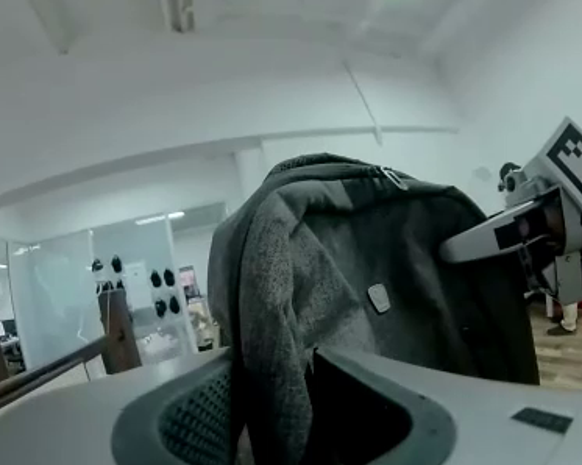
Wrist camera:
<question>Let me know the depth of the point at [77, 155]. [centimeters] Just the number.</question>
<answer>127.4</answer>
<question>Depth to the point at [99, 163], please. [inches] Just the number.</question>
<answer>51.8</answer>
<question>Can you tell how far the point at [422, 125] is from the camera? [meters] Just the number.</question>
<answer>2.113</answer>
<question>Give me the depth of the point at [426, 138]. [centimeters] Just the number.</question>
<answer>214.3</answer>
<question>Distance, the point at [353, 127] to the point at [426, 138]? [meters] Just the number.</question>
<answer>0.899</answer>
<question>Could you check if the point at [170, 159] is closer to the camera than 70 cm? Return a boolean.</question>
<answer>false</answer>
